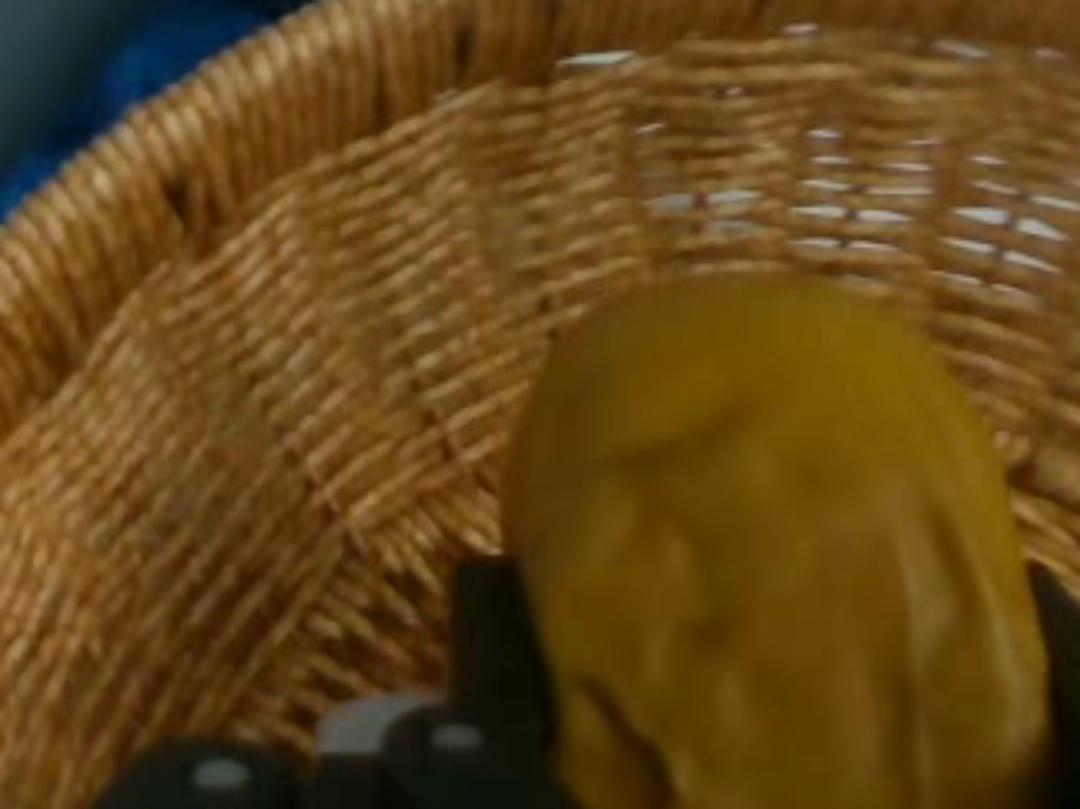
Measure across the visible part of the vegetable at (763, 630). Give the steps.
True span ~ 3.8 cm
Edges: (544, 646), (1037, 612)
Span in the image = sqrt((1037 - 544)**2 + (646 - 612)**2) = 494 px
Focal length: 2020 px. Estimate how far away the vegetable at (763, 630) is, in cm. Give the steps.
Depth = focal length * true span / span in the image = 2020 * 3.8 / 494 = 15.5 cm
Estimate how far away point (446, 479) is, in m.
0.29
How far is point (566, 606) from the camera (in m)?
0.16
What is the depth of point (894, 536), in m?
0.16
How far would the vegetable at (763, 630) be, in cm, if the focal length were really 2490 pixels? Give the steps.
Depth = focal length * true span / span in the image = 2490 * 3.8 / 494 = 19.2 cm
